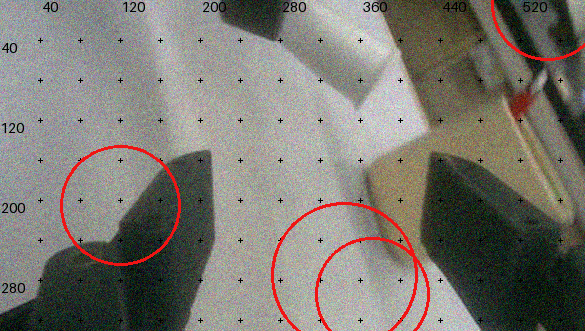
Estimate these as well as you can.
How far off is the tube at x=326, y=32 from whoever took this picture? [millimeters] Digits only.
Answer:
149
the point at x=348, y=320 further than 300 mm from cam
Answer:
no
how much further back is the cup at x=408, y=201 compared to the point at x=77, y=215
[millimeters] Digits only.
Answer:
145
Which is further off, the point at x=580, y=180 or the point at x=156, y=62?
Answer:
point at x=580, y=180
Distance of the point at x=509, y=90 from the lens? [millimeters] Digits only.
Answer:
1416
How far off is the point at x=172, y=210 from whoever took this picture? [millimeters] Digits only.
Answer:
70
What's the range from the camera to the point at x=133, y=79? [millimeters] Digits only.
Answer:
182
